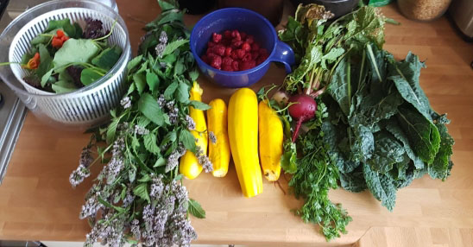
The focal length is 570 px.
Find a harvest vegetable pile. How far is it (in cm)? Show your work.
Pixel: (69, 56)
Edges: (23, 67), (119, 47)
Span in pixels = √((119 − 23)² + (67 − 47)²) = 98 px
True span ≈ 16.4 cm
Depth = focal length × true span ÷ span in pixels = 570 × 16.4 ÷ 98 = 95.4 cm
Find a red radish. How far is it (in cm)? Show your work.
Pixel: (301, 110)
Edges: (294, 142), (305, 94)
Span in pixels = √((305 − 294)² + (142 − 94)²) = 49 px
True span ≈ 8.4 cm
Depth = focal length × true span ÷ span in pixels = 570 × 8.4 ÷ 49 = 97.7 cm
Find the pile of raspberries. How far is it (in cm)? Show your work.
Pixel: (234, 51)
Edges: (206, 51), (268, 53)
Span in pixels = √((268 − 206)² + (53 − 51)²) = 62 px
True span ≈ 11.1 cm
Depth = focal length × true span ÷ span in pixels = 570 × 11.1 ÷ 62 = 102.0 cm
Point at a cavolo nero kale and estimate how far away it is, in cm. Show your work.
Pixel: (384, 125)
Edges: (360, 54), (393, 208)
Span in pixels = √((393 − 360)² + (208 − 54)²) = 157 px
True span ≈ 26.2 cm
Depth = focal length × true span ÷ span in pixels = 570 × 26.2 ÷ 157 = 95.1 cm
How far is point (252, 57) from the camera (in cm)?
103.4
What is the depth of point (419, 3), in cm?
113.1
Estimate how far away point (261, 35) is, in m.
1.07
